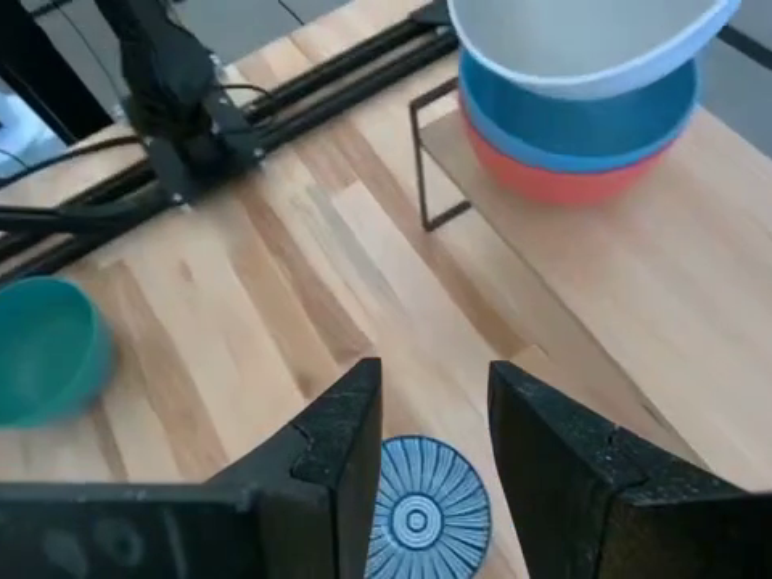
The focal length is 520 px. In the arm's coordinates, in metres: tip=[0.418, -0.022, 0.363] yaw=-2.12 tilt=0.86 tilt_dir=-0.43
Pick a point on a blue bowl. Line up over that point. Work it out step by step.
Blue bowl: pixel (592, 118)
Where the gripper would land: (460, 526)
Error right in the image ~ 0.101 m
Error up in the image ~ 0.225 m
Image right, in the arm's axes = (cos(yaw), sin(yaw)) = (cos(-2.12), sin(-2.12)) = (-0.522, -0.853)
Image up, in the arm's axes = (-sin(yaw), cos(yaw)) = (0.853, -0.522)
Move = error right * image right + error up * image up = 0.101 * (-0.522, -0.853) + 0.225 * (0.853, -0.522) = (0.139, -0.204) m
Goal = tip + move = (0.418, -0.022) + (0.139, -0.204) = (0.557, -0.226) m
Length of the move = sqrt(0.139**2 + (-0.204)**2) = 0.247 m
Lined up before moving (within 0.02 m)? 0.247 >= 0.02, so no
